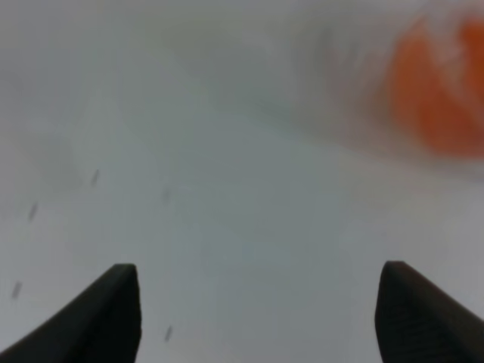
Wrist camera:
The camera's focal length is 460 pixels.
what correction lines the end effector up with the orange located at (438, 91)? horizontal and vertical
Use mm.
=> right: 71 / up: 39
Tool tip moves 60 millimetres along its heading. Still short of the orange located at (438, 91) afterwards?
=> Yes.
